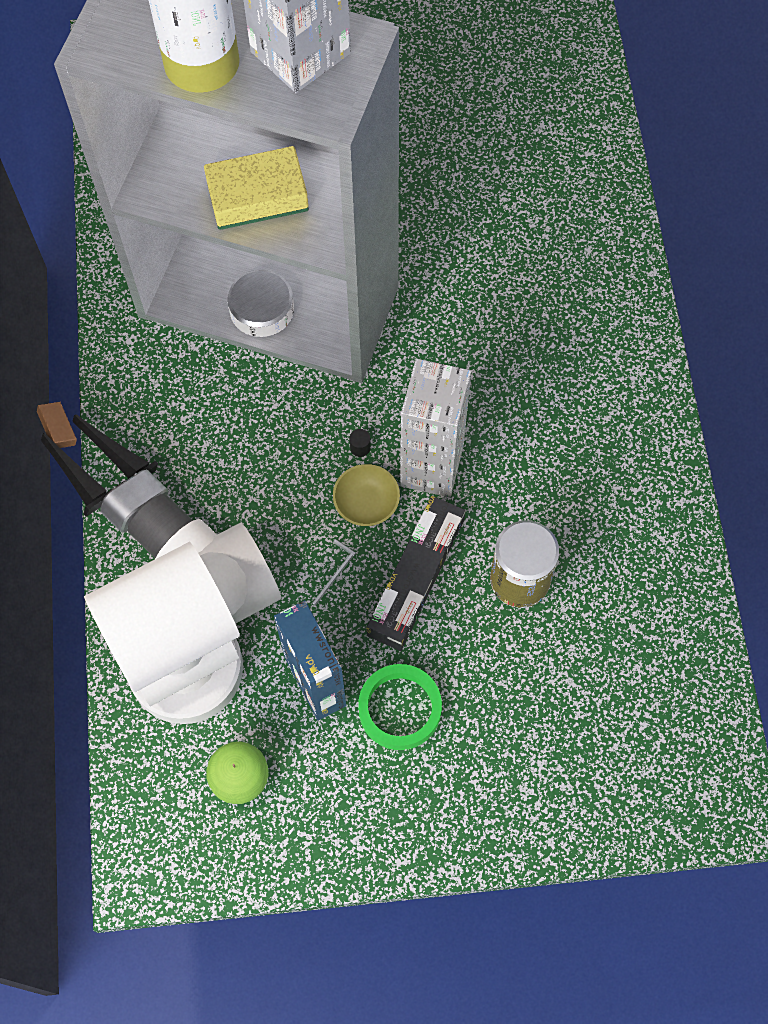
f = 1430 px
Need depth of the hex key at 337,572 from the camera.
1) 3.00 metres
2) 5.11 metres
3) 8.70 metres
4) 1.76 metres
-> 4)
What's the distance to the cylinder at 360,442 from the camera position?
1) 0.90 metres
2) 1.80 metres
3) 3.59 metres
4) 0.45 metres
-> 2)
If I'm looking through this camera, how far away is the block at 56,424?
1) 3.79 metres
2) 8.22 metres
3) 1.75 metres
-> 3)
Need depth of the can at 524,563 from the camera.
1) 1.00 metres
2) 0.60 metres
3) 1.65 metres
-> 3)
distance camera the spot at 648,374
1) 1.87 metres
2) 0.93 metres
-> 1)
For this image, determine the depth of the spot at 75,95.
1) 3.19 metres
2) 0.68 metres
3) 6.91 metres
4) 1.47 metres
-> 4)
